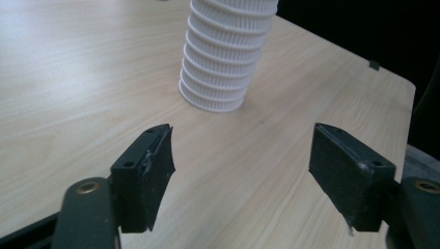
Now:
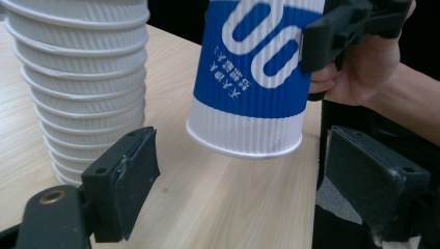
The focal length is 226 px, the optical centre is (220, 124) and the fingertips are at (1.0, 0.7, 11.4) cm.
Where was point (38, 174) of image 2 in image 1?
[167, 88]
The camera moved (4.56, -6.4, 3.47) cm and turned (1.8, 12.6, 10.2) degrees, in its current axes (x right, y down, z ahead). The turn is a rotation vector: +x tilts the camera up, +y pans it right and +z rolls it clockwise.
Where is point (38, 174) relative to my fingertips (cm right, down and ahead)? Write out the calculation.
Same point in image 1: (167, 88)
Lens distortion: small
Without the rotation = (167, 88) rotated by (-1.8, -12.6, -10.2) degrees = (106, 108)
Disparity in x = 106 - 38 = 68 px
Pixels from centre = 106 - 220 = -114 px
Depth = (focal length * move right - pixels from centre * move ahead) / disparity = (226 * 4.56 - (-114) * 3.47) / 68 = (1030.56 - (-395.58)) / 68 = 1426.14 / 68 = 21.0 cm
Right of the camera ~ -17.1 cm
Down from the camera ~ 4.7 cm
Offset = (right, down, depth) - fingertips = (-17.1, 4.7, 21.0) - (1.0, 0.7, 11.4) = (-18.1, 4.0, 9.6) cm
Would the fingertips close on that exact spot? no
